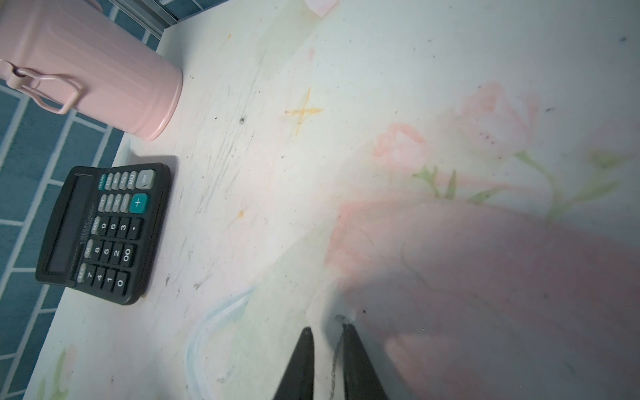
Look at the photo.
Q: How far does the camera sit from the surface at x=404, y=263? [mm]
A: Around 94 mm
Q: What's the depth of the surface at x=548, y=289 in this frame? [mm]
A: Around 71 mm
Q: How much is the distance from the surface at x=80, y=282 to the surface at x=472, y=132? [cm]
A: Around 33.1 cm
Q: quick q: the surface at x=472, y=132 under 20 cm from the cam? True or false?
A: True
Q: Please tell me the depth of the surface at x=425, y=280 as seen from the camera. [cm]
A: Around 8.9 cm
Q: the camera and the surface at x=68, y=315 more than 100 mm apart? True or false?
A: True
